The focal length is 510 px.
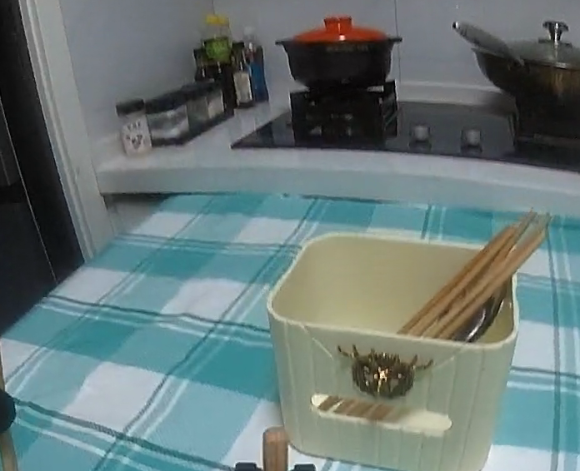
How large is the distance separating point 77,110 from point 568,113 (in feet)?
2.911

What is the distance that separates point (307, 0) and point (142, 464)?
3.873ft

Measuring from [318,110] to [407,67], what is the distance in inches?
14.67

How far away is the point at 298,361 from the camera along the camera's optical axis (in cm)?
32.3

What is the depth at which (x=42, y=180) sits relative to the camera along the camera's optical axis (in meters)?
0.904

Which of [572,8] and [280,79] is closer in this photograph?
[572,8]

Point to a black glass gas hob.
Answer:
(447, 137)

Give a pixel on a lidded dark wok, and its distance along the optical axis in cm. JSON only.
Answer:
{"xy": [552, 75], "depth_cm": 75.0}

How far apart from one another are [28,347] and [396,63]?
106.1cm

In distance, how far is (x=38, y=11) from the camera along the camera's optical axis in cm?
75.2

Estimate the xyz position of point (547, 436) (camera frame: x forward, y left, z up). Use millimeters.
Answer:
(346, -207, -149)

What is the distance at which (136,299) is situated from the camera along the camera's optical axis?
594mm

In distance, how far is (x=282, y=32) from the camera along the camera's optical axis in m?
1.284

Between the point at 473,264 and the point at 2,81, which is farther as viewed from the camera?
the point at 2,81

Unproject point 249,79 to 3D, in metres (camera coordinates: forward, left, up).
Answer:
(1.256, 0.098, 0.400)

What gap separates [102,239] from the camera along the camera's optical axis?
965 millimetres

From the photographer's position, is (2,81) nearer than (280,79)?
Yes

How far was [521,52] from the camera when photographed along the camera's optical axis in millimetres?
798

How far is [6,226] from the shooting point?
40.03 inches

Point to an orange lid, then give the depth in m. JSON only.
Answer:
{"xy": [338, 34], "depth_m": 0.939}
